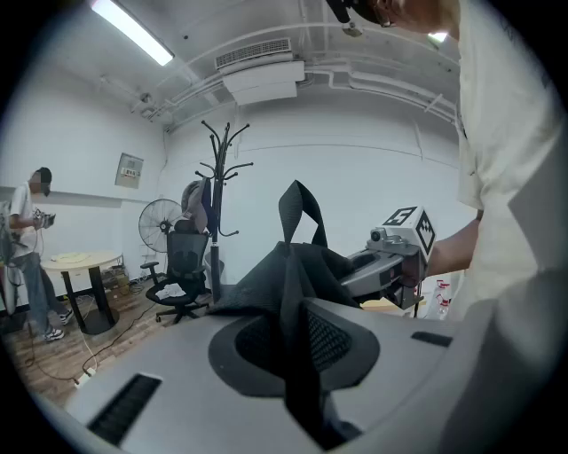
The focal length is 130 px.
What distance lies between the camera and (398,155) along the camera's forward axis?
1292 mm

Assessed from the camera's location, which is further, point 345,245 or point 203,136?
point 203,136

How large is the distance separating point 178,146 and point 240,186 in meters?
1.866

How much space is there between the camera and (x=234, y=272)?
1740 mm

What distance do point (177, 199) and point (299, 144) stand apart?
226.1 centimetres

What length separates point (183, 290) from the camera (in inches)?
39.91

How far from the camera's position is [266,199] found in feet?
5.456

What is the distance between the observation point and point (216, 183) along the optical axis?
698 mm

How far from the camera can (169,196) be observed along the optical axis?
204.5 centimetres

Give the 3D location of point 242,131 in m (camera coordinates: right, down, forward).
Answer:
(-0.654, -1.476, 1.731)

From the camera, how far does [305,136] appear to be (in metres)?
1.544

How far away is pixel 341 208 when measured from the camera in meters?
1.487

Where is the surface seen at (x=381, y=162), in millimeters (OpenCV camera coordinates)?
(1185, -815, 1357)

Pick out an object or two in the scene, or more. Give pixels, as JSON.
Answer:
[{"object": "floor fan", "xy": [160, 223]}]

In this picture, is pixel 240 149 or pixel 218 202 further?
pixel 240 149

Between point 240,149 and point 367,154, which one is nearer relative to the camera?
point 367,154

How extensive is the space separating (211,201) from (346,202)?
1.381 m

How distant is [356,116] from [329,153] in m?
0.725
